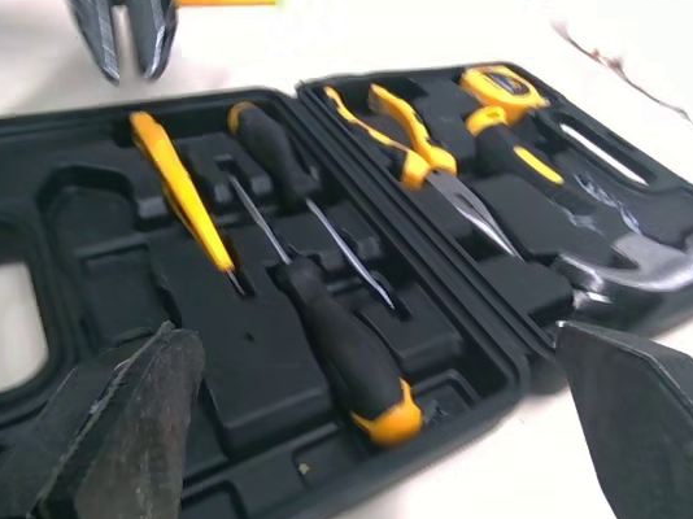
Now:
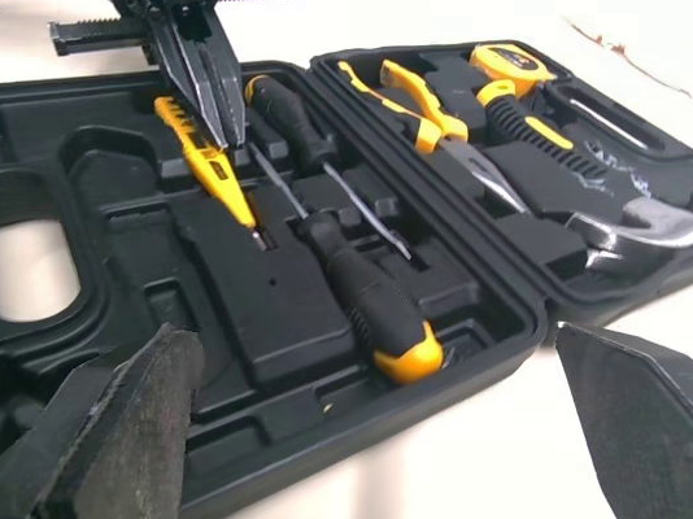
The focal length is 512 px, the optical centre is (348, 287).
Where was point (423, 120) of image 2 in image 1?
[410, 152]
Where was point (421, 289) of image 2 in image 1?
[402, 341]
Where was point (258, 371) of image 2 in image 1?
[232, 436]
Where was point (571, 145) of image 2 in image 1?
[561, 179]
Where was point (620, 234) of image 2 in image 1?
[607, 277]
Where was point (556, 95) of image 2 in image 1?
[547, 122]
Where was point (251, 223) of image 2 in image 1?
[229, 267]
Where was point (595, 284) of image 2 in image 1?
hidden
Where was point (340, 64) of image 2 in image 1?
[327, 90]
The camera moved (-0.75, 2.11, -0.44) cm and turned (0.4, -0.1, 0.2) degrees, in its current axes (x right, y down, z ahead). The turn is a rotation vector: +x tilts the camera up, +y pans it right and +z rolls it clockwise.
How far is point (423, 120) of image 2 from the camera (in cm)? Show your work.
In image 1: (410, 152)
Lens distortion: small
Corrected for the turn = (410, 152) rotated by (-0.4, 0.1, -0.2) degrees = (410, 156)
Disparity in y = 156 - 120 = 36 px
Pixels from centre = 156 - 287 = -131 px
Depth = (focal length * move down - pixels from centre * move ahead) / disparity = (512 * 2.11 - (-131) * (-0.44)) / 36 = (1080.32 - 57.64) / 36 = 1022.68 / 36 = 28.4 cm
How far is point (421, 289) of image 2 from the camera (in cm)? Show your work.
In image 1: (402, 341)
Lens distortion: small
Corrected for the turn = (402, 341) rotated by (-0.4, 0.1, -0.2) degrees = (403, 344)
Disparity in y = 344 - 289 = 55 px
Pixels from centre = 344 - 287 = 57 px
Depth = (focal length * move down - pixels from centre * move ahead) / disparity = (512 * 2.11 - 57 * (-0.44)) / 55 = (1080.32 - (-25.08)) / 55 = 1105.4 / 55 = 20.1 cm
